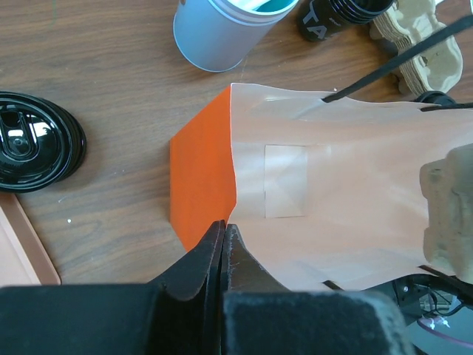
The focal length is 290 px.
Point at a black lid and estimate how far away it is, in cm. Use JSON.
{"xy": [43, 140], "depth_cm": 26.7}
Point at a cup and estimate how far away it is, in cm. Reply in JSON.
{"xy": [216, 32], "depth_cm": 29.7}
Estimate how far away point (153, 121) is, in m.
0.373
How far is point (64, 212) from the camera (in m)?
0.342
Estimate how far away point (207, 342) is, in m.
0.064
